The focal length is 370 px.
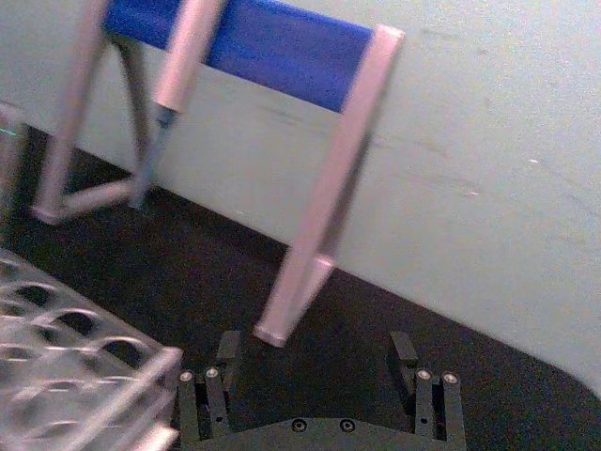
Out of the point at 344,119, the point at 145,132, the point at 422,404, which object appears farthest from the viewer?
the point at 145,132

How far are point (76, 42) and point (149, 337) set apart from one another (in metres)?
0.291

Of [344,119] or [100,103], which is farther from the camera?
[100,103]

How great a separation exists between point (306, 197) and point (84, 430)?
1.151ft

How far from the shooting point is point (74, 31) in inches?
20.61

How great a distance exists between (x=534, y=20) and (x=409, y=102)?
12.6 cm

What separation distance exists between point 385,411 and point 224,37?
1.140 ft

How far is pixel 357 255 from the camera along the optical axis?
474 mm

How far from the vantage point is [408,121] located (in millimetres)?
400

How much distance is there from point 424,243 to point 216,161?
0.292 meters

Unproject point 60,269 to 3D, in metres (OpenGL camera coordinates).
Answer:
(-0.223, -0.041, -0.344)

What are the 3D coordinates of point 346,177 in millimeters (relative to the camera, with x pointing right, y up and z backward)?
(39, 39, -300)

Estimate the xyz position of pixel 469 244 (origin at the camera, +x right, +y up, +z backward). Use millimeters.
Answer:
(196, -22, -423)

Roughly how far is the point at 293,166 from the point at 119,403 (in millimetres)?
338

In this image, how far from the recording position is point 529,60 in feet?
1.131

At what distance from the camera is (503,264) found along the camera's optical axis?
1.365 ft

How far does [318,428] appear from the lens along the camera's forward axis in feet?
0.332

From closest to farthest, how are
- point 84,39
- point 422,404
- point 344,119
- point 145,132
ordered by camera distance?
point 422,404
point 344,119
point 84,39
point 145,132

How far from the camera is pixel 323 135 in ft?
1.446

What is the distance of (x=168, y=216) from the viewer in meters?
0.479

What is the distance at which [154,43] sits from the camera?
13.48 inches

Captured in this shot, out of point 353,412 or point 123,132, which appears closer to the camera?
point 353,412
